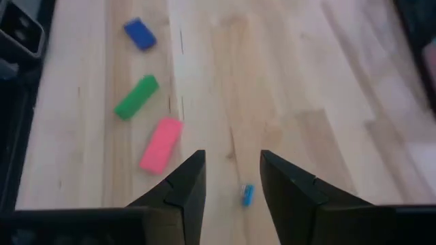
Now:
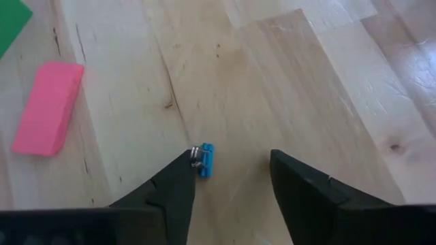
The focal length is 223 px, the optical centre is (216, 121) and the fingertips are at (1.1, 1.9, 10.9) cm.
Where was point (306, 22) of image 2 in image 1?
[326, 120]
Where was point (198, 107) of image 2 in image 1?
[248, 161]
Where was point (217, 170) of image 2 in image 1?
[254, 201]
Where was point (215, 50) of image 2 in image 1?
[264, 126]
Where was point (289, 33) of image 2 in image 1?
[314, 125]
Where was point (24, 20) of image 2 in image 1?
[154, 90]
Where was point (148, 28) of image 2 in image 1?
[225, 105]
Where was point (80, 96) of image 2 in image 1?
[178, 140]
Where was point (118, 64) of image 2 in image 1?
[203, 125]
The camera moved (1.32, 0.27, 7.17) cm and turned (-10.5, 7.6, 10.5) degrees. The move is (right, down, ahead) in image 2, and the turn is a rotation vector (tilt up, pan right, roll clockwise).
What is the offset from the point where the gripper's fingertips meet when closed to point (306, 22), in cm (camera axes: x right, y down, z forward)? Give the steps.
In image 1: (326, 120)
Lens distortion: small
Without the rotation = (326, 120) rotated by (10.5, -7.6, -10.5) degrees = (288, 63)
Shift in y = 63 - 22 = 41 px
Pixels from centre = 63 - 121 = -58 px
Depth = (focal length * move down - pixels from centre * move ahead) / shift = (223 * 0.27 - (-58) * 7.17) / 41 = (60.21 - (-415.86)) / 41 = 476.07 / 41 = 11.6 cm
Right of the camera = (x - centre x) * depth / focal length = (306 - 216) * 11.6 / 223 = 4.7 cm
Down from the camera = (y - centre y) * depth / focal length = (22 - 121) * 11.6 / 223 = -5.1 cm
Offset = (right, down, depth) - fingertips = (4.7, -5.1, 11.6) - (1.1, 1.9, 10.9) = (3.6, -7.0, 0.7) cm
Between the fingers? no
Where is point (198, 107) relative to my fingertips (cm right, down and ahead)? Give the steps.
In image 1: (248, 161)
Lens distortion: small
Without the rotation = (248, 161) rotated by (10.5, -7.6, -10.5) degrees = (221, 116)
Shift in x = 221 - 198 = 23 px
Pixels from centre = 221 - 216 = 5 px
Depth = (focal length * move right - pixels from centre * move ahead) / shift = (223 * 1.32 - 5 * 7.17) / 23 = (294.36 - 35.85) / 23 = 258.51 / 23 = 11.2 cm
Right of the camera = (x - centre x) * depth / focal length = (198 - 216) * 11.2 / 223 = -0.9 cm
Down from the camera = (y - centre y) * depth / focal length = (107 - 121) * 11.2 / 223 = -0.7 cm
Offset = (right, down, depth) - fingertips = (-0.9, -0.7, 11.2) - (1.1, 1.9, 10.9) = (-2.0, -2.6, 0.3) cm
Between the fingers? no
